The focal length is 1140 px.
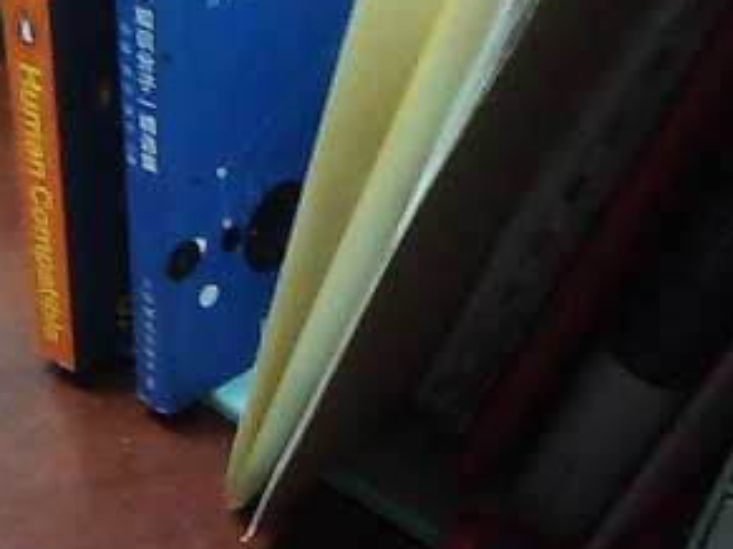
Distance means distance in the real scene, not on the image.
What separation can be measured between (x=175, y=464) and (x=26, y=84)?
126mm

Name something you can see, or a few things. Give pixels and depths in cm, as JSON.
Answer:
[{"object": "yellow folder", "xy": [419, 79], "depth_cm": 23.2}]

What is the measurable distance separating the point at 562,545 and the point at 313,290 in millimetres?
117

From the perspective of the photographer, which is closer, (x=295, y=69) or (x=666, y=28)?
(x=666, y=28)

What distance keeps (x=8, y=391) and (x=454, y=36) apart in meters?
0.222

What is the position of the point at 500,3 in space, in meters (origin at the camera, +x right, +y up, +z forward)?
(0.024, 0.048, 0.213)

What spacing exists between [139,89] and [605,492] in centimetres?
16.8

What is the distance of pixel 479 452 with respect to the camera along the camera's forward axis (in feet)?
1.127

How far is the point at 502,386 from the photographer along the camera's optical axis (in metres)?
0.326

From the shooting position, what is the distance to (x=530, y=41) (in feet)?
0.705

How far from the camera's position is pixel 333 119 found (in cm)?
25.1

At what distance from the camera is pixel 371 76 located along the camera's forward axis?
9.54 inches

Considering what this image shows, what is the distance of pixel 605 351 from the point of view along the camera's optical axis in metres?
0.302

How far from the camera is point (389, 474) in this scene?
0.357 meters

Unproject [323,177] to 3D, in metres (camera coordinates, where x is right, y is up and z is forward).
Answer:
(-0.010, 0.022, 0.261)

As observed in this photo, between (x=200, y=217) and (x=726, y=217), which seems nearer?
(x=726, y=217)

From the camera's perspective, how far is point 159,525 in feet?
1.105
